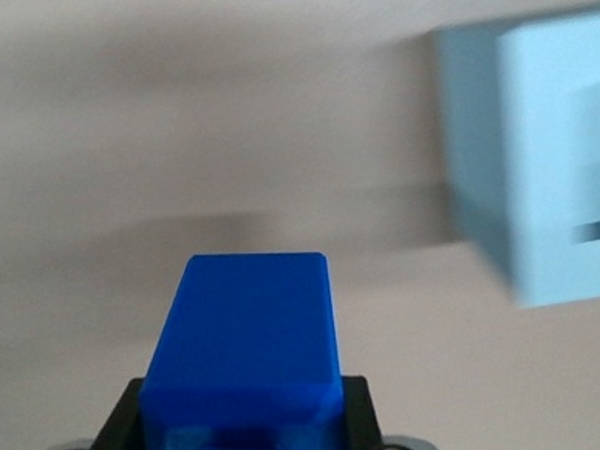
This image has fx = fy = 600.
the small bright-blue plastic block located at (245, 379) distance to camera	137 mm.
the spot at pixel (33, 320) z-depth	274 mm.
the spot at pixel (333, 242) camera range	269 mm.
